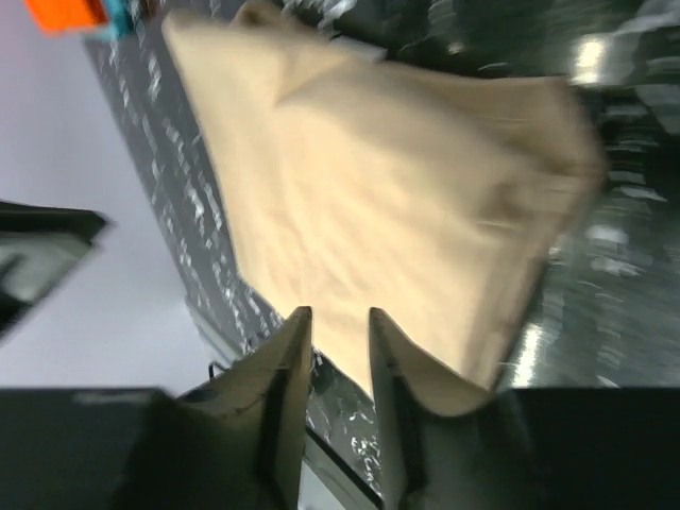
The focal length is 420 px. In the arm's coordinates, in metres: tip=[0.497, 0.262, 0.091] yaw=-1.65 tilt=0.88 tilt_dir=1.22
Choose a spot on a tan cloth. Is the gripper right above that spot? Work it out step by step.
Tan cloth: at (411, 191)
Where the gripper would land: (430, 257)
Error right in the image: about -0.015 m
Error up in the image: about 0.024 m
Image right, in the arm's axes = (cos(yaw), sin(yaw)) = (cos(-1.65), sin(-1.65)) = (-0.079, -0.997)
Image up, in the arm's axes = (-sin(yaw), cos(yaw)) = (0.997, -0.079)
Move = error right * image right + error up * image up = -0.015 * (-0.079, -0.997) + 0.024 * (0.997, -0.079) = (0.025, 0.013) m
New position = tip + move = (0.497, 0.262) + (0.025, 0.013) = (0.522, 0.275) m
Length of the move = sqrt(0.025^2 + 0.013^2) = 0.028 m
Lined up (within 0.02 m)? 0.028 >= 0.02, so no
